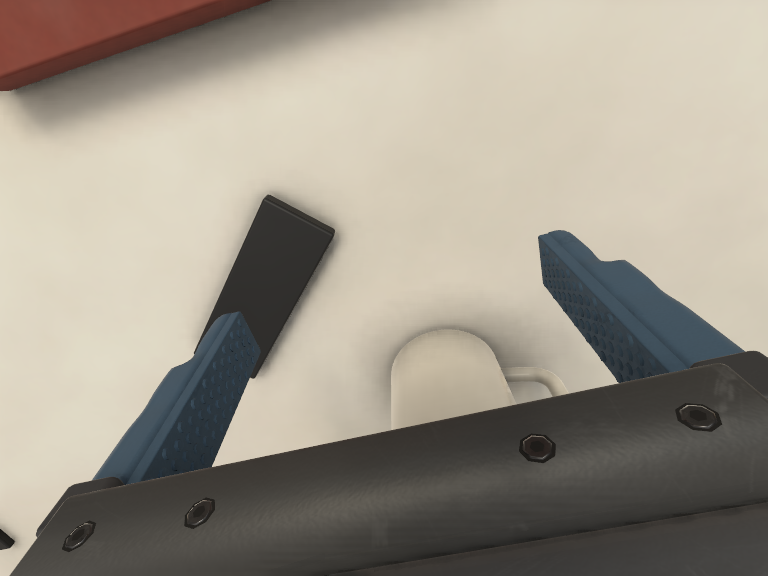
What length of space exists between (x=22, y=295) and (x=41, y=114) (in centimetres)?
13.6

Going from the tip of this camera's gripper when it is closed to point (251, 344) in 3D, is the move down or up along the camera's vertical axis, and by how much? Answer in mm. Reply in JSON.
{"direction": "down", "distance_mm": 18}

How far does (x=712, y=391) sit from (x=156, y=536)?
81 mm

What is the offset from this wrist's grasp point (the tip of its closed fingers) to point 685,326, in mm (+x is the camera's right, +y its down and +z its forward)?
(60, 5, -68)

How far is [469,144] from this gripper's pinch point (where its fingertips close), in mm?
145

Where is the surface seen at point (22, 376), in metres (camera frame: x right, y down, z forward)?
(-0.295, 0.072, 0.333)

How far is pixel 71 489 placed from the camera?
0.288 ft

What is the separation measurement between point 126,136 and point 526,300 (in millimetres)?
287

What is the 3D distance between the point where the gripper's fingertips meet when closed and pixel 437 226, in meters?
0.137

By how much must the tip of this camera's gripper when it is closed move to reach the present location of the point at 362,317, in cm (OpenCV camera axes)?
(-1.8, 1.9, 15.8)

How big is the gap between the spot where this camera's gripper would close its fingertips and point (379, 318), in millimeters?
160

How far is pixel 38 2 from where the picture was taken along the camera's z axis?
0.618 feet

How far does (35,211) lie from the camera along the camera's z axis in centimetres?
27.0

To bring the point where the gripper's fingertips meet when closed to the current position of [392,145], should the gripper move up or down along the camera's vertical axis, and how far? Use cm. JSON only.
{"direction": "up", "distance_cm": 9.2}

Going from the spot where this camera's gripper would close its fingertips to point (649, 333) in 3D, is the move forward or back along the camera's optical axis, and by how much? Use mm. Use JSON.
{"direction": "back", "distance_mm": 66}

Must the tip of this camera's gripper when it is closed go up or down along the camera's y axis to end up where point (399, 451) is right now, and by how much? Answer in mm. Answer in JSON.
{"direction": "down", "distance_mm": 21}

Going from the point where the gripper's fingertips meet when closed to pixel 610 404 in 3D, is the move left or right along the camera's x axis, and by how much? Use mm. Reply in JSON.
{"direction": "right", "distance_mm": 30}

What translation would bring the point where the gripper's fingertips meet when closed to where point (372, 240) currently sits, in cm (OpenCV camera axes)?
(-1.0, -3.6, 12.9)

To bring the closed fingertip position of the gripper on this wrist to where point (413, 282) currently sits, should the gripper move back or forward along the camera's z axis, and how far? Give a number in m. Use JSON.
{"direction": "forward", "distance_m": 0.144}

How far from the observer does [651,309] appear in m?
0.092
